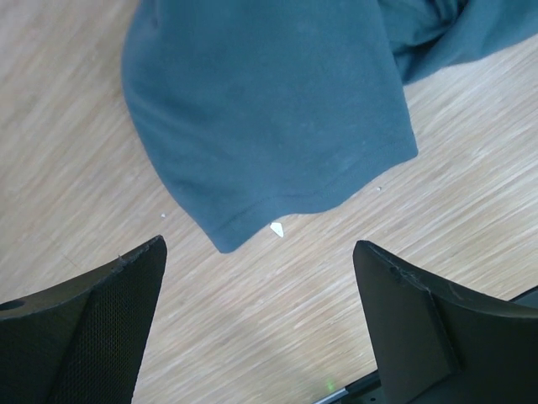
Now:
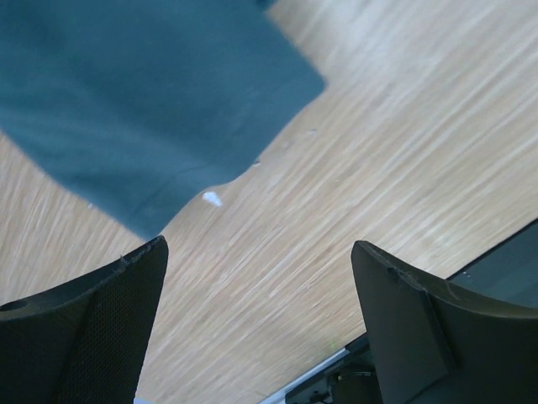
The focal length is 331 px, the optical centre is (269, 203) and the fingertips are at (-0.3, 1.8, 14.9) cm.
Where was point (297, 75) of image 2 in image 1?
[404, 140]
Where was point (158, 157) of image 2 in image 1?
[261, 180]
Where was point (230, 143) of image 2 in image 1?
[335, 180]
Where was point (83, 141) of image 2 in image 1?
[207, 152]
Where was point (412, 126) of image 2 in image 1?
[455, 198]
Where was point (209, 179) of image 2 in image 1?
[293, 208]
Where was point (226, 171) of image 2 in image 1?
[319, 204]
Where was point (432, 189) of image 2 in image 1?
[457, 252]
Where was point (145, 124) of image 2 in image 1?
[269, 150]
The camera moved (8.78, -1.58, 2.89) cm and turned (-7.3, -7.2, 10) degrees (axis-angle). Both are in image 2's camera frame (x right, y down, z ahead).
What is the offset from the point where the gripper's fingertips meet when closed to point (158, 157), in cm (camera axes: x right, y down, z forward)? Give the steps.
Match in image 1: (261, 180)
Lens distortion: small
Corrected for the turn = (261, 180) rotated by (7.3, 7.2, -10) degrees = (295, 135)
Disparity in x = 295 - 158 = 137 px
Pixels from centre = 295 - 269 = 26 px
Depth = (focal length * move right - pixels from centre * move ahead) / disparity = (331 * 8.78 - 26 * 2.89) / 137 = (2906.18 - 75.14) / 137 = 2831.04 / 137 = 20.7 cm
Right of the camera = (x - centre x) * depth / focal length = (158 - 269) * 20.7 / 331 = -6.9 cm
Down from the camera = (y - centre y) * depth / focal length = (157 - 203) * 20.7 / 331 = -2.9 cm
Offset = (right, down, depth) - fingertips = (-6.9, -2.9, 20.7) - (-0.3, 1.8, 14.9) = (-6.6, -4.7, 5.8) cm
Between the fingers? no
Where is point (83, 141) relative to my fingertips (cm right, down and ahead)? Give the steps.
Match in image 1: (207, 152)
Lens distortion: small
Corrected for the turn = (207, 152) rotated by (7.3, 7.2, -10) degrees = (236, 117)
Disparity in x = 236 - 83 = 153 px
Pixels from centre = 236 - 269 = -33 px
Depth = (focal length * move right - pixels from centre * move ahead) / disparity = (331 * 8.78 - (-33) * 2.89) / 153 = (2906.18 - (-95.37)) / 153 = 3001.55 / 153 = 19.6 cm
Right of the camera = (x - centre x) * depth / focal length = (83 - 269) * 19.6 / 331 = -11.0 cm
Down from the camera = (y - centre y) * depth / focal length = (141 - 203) * 19.6 / 331 = -3.7 cm
Offset = (right, down, depth) - fingertips = (-11.0, -3.7, 19.6) - (-0.3, 1.8, 14.9) = (-10.7, -5.5, 4.7) cm
Between the fingers? no
